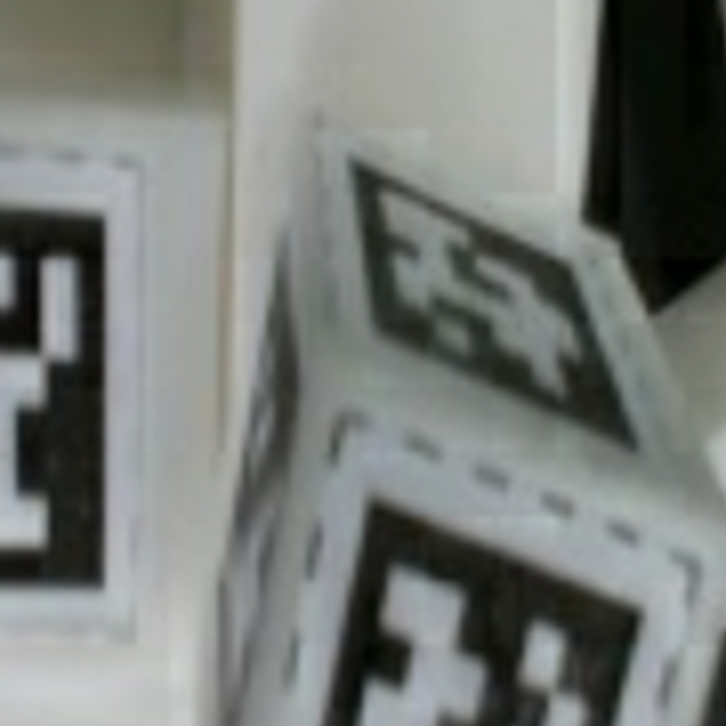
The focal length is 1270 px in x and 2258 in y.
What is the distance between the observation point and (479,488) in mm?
79

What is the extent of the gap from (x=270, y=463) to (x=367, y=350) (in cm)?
1.3

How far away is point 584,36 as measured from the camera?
0.346 ft

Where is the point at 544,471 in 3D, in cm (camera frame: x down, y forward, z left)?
(0.4, 7.9, -1.1)

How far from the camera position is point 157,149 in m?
0.106

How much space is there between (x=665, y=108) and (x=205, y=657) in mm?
126

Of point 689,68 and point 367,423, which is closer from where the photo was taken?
point 367,423

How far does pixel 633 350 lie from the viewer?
94 millimetres

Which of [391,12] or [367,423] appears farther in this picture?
[391,12]

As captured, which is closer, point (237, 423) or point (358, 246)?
point (358, 246)

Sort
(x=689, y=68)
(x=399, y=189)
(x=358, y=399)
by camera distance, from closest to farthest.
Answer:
(x=358, y=399)
(x=399, y=189)
(x=689, y=68)

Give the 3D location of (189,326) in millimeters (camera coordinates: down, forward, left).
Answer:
(-2, 109, 15)

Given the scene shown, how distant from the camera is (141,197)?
10.6 cm

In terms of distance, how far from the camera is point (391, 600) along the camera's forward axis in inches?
3.16

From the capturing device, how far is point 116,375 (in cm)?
10.9

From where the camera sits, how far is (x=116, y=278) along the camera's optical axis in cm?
10.8

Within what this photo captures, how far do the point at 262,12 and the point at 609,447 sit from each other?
0.121 ft

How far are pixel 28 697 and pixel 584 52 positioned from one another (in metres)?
0.060

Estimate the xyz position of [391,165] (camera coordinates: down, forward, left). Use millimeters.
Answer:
(-9, 102, -2)

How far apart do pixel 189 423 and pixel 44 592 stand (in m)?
0.015

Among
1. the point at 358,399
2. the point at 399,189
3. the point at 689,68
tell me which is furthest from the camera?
the point at 689,68

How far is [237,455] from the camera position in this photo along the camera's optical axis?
0.110 meters
